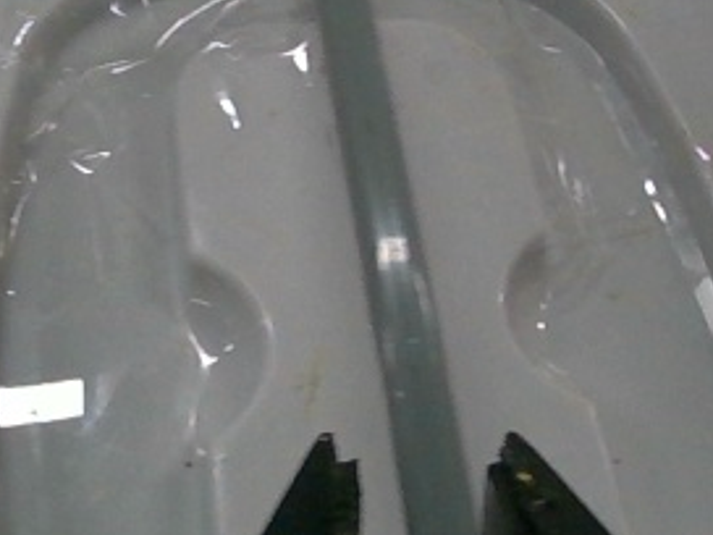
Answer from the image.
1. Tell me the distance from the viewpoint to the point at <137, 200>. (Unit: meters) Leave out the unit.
0.126
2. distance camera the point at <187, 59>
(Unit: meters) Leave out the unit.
0.137
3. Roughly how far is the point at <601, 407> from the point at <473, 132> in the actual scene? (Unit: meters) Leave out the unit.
0.039
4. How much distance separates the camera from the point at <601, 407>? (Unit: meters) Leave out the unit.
0.125
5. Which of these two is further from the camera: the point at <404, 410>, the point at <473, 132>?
point at <473, 132>
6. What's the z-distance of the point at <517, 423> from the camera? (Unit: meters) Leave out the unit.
0.121
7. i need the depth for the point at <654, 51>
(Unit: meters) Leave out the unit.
0.151
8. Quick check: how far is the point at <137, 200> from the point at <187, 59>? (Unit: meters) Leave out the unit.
0.022
